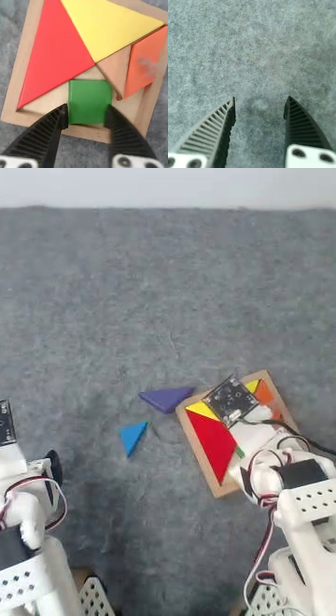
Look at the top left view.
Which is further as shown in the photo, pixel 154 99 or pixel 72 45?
pixel 154 99

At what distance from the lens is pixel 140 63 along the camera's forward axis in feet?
0.443

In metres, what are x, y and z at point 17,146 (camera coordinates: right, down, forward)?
(-0.035, 0.032, 0.082)

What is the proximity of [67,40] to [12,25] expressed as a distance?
0.149 ft

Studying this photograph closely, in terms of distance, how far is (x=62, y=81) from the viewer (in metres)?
0.128

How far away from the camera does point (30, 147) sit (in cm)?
8.2

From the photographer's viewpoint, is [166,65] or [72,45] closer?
[72,45]

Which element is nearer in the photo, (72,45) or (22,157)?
(22,157)

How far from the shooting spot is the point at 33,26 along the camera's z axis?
122 mm

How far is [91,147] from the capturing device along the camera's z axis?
145 millimetres

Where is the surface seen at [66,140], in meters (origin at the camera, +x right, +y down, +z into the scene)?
(-0.016, 0.049, 0.139)

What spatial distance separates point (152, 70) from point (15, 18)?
0.391 ft

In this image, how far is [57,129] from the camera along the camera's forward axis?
0.332 ft

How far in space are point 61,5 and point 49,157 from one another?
0.106 meters

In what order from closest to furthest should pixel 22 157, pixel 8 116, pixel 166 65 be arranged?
1. pixel 22 157
2. pixel 8 116
3. pixel 166 65

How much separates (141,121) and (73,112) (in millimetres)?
66

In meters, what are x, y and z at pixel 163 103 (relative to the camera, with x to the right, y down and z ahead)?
(0.075, 0.018, 0.156)

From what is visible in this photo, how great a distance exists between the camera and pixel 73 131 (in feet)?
0.447

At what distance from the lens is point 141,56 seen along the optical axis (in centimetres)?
13.5

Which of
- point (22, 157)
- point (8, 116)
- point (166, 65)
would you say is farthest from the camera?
point (166, 65)

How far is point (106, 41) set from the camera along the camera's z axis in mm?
130

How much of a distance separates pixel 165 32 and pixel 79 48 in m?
0.075
